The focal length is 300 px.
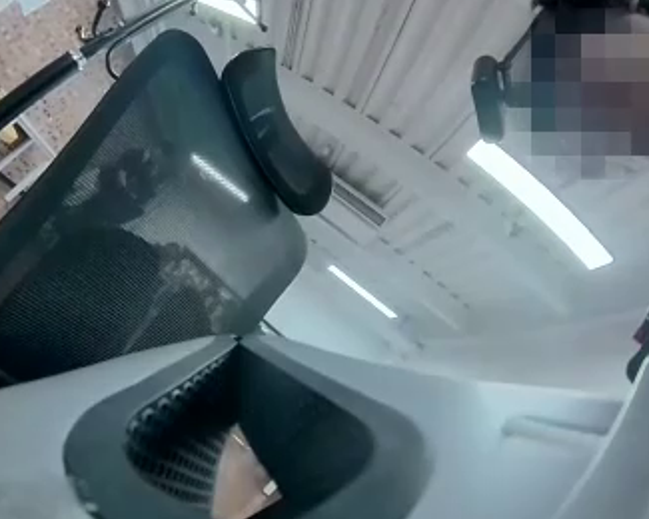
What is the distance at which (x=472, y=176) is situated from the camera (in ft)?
8.08

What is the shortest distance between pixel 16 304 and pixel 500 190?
286.6 centimetres

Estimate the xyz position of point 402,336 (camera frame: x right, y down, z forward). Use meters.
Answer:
(1.123, 1.106, 4.582)

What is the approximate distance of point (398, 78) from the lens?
205.5 centimetres

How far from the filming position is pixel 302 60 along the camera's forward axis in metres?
2.31

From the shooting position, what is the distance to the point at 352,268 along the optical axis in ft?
13.98

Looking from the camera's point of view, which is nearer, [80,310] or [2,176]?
[80,310]

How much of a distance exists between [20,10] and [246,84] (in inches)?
120.16

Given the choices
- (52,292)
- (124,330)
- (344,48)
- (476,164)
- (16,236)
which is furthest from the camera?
(344,48)

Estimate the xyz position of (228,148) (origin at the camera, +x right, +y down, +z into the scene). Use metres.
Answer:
(-0.146, -0.172, 0.433)

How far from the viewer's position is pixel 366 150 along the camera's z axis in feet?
8.30

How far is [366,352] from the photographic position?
4.60m

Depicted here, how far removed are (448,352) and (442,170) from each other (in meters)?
2.80

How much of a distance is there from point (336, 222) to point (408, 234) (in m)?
0.82

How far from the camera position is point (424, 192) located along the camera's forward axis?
2.57 meters

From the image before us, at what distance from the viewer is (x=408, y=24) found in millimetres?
1663

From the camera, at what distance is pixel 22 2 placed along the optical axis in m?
1.07

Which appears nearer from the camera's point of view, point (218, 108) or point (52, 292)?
point (52, 292)

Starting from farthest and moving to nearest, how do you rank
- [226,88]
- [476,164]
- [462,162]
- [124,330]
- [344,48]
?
[462,162]
[344,48]
[476,164]
[226,88]
[124,330]

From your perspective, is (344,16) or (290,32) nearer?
(344,16)

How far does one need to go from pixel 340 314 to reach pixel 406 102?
121.89 inches

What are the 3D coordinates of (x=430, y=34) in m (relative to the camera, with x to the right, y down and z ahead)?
(0.788, -1.385, 1.663)

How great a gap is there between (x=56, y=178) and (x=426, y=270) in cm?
398.1
